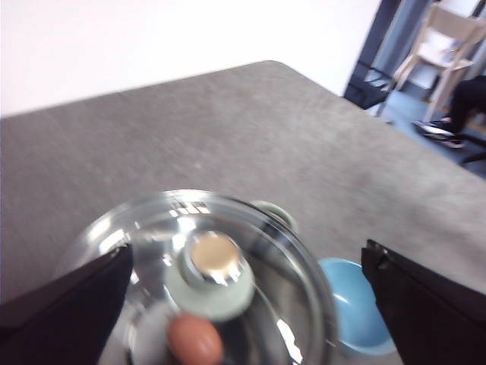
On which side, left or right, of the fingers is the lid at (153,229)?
Left.

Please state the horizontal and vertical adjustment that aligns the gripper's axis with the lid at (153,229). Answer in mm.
Left: 100 mm and down: 100 mm.

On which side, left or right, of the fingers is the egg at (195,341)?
Left.

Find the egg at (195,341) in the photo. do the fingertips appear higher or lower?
Higher.

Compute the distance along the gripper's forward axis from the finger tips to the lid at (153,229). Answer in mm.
206 mm.

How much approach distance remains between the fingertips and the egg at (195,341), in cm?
13.4 cm.

